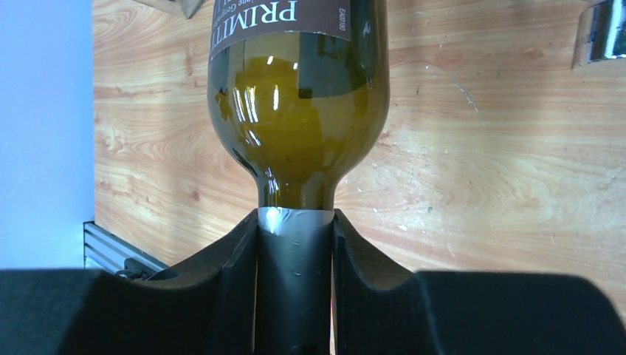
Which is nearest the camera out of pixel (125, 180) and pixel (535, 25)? Should be pixel (535, 25).
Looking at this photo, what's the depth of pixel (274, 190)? Depth: 0.116 metres.
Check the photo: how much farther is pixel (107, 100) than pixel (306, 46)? It's 0.460 metres farther away.
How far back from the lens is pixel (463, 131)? Close to 0.216 metres.
